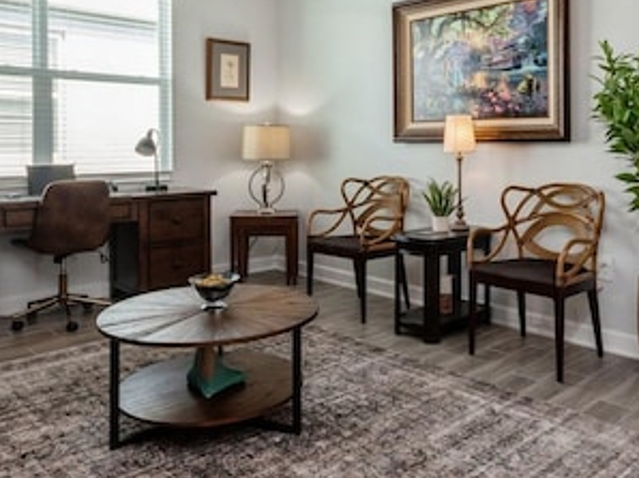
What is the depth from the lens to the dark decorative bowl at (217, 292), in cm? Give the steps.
Opposite edges: (188, 281), (240, 281)
Actual size across the view ≈ 21.3 cm
Apparent size = 240 - 188 = 52 px
Focal length ≈ 610 px
Distance = focal length · actual size / apparent size = 610 · 21.3 / 52 = 249.9 cm
